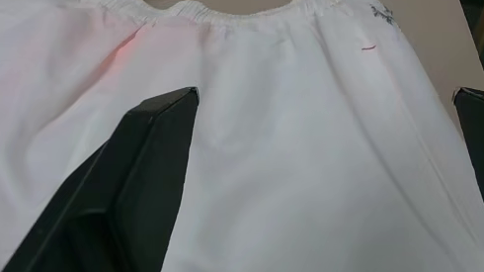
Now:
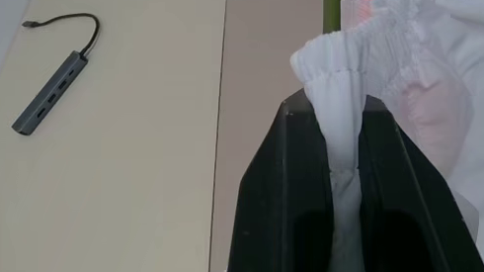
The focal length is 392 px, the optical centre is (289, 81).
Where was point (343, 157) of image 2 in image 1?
moved
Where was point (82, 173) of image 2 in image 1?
out of view
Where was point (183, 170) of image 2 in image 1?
out of view
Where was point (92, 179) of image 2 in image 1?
out of view
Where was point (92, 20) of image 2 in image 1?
out of view
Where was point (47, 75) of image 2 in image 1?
out of view
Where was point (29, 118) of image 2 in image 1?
out of view
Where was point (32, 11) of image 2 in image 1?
out of view
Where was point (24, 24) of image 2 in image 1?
out of view
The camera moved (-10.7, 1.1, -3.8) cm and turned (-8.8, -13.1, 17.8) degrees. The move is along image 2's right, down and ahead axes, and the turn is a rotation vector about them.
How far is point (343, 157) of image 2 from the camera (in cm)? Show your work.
Match in image 1: it moved, so can't triangulate
Estimated depth: about 7.0 cm
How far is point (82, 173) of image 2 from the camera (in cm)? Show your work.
Match in image 1: out of view, so can't triangulate
Estimated depth: about 39.4 cm
